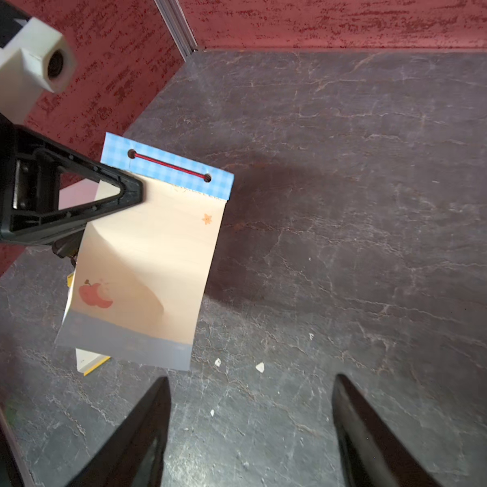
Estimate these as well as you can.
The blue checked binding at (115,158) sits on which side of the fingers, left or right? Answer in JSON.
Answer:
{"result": "left"}
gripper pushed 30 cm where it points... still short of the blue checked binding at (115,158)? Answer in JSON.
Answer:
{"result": false}
